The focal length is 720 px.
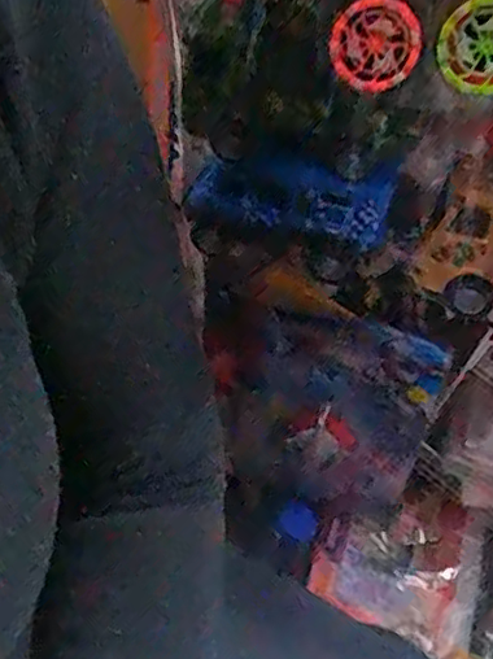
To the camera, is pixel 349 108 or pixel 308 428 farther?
pixel 308 428

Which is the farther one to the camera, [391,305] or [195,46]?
[391,305]

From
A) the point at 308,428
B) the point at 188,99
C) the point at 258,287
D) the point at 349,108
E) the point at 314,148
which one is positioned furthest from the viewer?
the point at 308,428

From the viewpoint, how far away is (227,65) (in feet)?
1.380

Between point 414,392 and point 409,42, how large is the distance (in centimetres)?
31.4

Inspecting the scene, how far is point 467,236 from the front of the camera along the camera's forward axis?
0.447 meters

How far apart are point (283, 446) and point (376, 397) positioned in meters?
0.101

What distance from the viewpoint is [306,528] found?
2.482 ft

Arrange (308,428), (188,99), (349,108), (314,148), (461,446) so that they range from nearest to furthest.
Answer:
1. (349,108)
2. (314,148)
3. (188,99)
4. (308,428)
5. (461,446)

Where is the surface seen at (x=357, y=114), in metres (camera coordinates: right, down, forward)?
(0.056, -0.108, 0.366)

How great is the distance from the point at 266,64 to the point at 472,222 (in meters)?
0.156

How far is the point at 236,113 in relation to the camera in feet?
1.408

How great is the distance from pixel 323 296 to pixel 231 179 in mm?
120

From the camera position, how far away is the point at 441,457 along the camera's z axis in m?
0.707

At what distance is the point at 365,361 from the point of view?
585 millimetres

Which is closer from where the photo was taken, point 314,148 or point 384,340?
point 314,148

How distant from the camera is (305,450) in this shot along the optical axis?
0.629m

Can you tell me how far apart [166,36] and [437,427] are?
1.427ft

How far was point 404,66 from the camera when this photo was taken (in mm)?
333

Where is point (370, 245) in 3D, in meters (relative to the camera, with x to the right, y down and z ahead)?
(0.079, -0.053, 0.465)

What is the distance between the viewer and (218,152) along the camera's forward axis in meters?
0.453

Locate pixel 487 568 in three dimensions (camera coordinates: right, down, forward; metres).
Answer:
(0.229, 0.228, 0.706)

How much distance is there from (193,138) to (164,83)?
0.040 m
